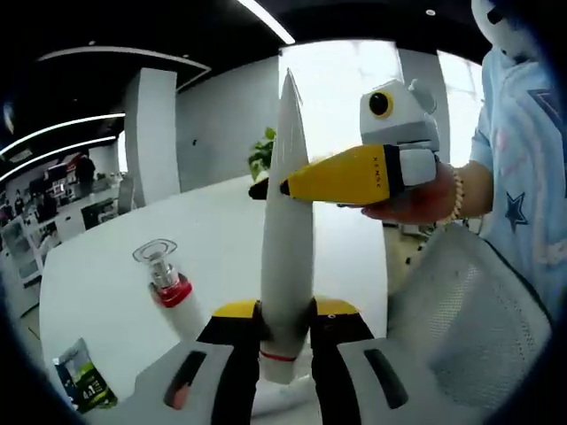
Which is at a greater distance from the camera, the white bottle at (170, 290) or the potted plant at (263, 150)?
potted plant

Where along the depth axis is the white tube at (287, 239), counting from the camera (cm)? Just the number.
8.9

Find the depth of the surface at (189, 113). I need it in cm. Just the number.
292.0

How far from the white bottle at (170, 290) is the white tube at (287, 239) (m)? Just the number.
0.121

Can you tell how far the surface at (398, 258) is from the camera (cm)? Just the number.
168.0

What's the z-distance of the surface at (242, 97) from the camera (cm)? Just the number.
253.5

